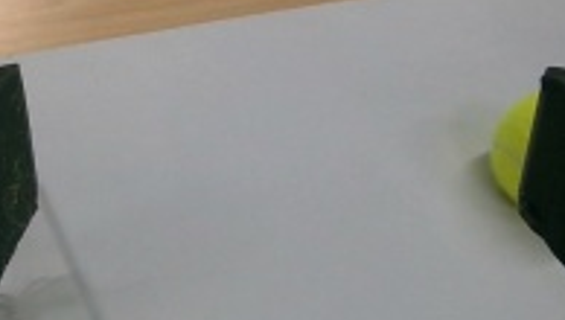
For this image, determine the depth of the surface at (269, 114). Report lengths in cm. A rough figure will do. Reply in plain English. The surface at (269, 114) sits 33 centimeters from the camera.
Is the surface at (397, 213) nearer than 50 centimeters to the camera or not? Yes
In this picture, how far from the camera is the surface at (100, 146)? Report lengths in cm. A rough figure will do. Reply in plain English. The depth at the surface at (100, 146) is 28 centimeters.
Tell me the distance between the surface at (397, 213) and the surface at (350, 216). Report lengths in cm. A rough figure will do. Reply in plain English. The vector from the surface at (397, 213) to the surface at (350, 216) has a length of 3 centimeters.
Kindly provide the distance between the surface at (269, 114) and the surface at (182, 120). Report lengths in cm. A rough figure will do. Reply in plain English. Straight-line distance, the surface at (269, 114) to the surface at (182, 120): 5 centimeters.
